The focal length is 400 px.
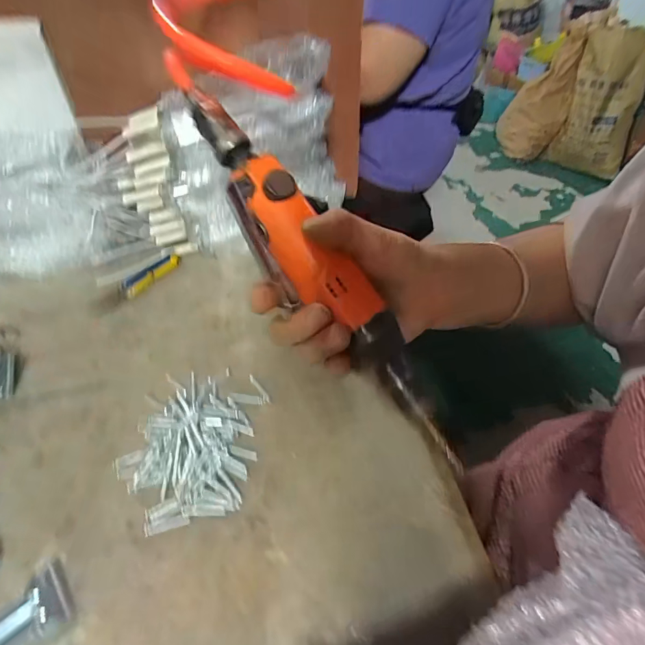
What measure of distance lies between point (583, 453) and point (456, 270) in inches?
8.92

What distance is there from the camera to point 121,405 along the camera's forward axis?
31.1cm

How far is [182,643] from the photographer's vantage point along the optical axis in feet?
0.699

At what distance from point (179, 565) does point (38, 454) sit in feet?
0.453

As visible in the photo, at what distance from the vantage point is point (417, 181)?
39.38 inches

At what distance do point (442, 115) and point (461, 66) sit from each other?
97 millimetres

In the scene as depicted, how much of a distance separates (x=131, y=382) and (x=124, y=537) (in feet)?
0.392

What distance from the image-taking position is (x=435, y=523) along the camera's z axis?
248mm

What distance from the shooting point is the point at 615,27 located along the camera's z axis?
1960mm

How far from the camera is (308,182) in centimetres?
42.7

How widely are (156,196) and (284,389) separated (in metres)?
0.229

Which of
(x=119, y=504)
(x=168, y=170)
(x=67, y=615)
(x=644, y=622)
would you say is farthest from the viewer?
(x=168, y=170)

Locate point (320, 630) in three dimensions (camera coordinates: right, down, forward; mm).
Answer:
(-1, 165, 215)

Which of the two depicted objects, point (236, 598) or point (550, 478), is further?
point (550, 478)

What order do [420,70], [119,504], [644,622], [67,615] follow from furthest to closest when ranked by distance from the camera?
[420,70] → [119,504] → [67,615] → [644,622]

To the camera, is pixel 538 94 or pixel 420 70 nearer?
pixel 420 70

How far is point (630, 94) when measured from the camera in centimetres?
190.5

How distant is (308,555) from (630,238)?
0.287 m

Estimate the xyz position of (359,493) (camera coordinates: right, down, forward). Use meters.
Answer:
(0.024, 0.112, 0.263)

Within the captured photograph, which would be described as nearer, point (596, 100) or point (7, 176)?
point (7, 176)

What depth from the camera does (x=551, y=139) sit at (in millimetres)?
2215

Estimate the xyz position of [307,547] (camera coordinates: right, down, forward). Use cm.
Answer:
(-0.9, 13.5, 24.2)

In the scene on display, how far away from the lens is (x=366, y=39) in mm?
650
